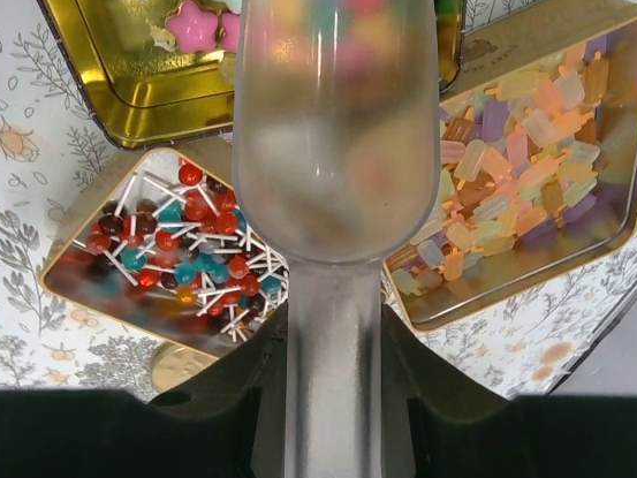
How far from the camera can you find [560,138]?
0.31 metres

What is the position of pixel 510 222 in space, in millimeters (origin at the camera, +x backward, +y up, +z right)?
(-346, 13, 150)

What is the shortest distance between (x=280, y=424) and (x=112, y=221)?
221 millimetres

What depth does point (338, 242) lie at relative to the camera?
0.357 feet

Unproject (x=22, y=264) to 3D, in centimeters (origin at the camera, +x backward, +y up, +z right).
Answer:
(-29.9, -1.6, -19.2)

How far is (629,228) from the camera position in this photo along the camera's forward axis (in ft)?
1.05

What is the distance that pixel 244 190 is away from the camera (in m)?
0.11

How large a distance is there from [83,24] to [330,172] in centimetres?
16.2

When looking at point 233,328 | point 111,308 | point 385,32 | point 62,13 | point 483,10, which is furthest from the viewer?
point 233,328

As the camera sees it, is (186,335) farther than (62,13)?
Yes

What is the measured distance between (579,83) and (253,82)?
0.26m

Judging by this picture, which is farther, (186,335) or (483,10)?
(186,335)

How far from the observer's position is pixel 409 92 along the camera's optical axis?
4.14 inches

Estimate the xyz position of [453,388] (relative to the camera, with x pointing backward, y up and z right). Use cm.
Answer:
(-7.2, -2.4, 2.2)

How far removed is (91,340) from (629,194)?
0.42 m

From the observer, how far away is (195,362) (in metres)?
0.38

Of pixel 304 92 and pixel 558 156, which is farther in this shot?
pixel 558 156

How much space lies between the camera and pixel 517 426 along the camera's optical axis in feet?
0.10

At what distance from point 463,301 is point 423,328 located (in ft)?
0.12

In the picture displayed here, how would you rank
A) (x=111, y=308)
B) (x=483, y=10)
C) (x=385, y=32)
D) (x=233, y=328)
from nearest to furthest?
1. (x=385, y=32)
2. (x=483, y=10)
3. (x=111, y=308)
4. (x=233, y=328)

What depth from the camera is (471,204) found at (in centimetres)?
32.2

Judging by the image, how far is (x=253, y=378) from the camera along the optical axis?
0.08 metres

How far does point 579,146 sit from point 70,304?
384 mm
